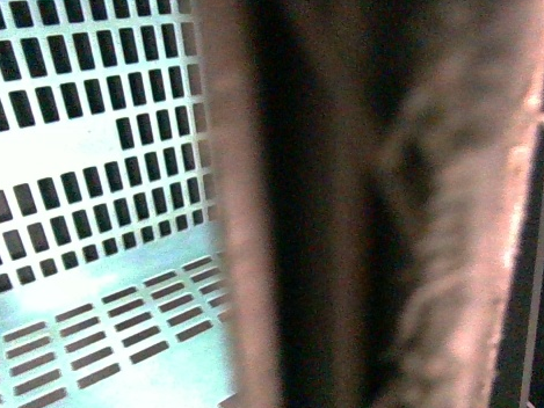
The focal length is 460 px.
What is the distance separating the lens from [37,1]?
26.2cm

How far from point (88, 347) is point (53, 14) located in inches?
7.73

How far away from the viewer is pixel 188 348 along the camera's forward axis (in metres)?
0.285

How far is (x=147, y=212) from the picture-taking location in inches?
13.18

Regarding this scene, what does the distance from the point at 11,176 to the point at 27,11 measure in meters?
0.095

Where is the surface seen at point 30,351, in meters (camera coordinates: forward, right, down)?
(0.291, -0.147, 0.090)

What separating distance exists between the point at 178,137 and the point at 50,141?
3.17 inches

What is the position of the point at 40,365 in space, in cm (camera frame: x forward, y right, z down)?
(28.1, -13.6, 9.5)

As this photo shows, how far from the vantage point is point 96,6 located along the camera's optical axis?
0.278 meters

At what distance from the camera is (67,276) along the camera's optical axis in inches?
12.45

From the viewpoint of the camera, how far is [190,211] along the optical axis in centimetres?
35.4

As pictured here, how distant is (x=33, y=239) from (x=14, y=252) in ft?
0.041

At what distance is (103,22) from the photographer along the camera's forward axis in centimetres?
28.2

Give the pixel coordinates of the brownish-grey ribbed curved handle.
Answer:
[375,211]

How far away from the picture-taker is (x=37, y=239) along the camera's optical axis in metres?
0.301
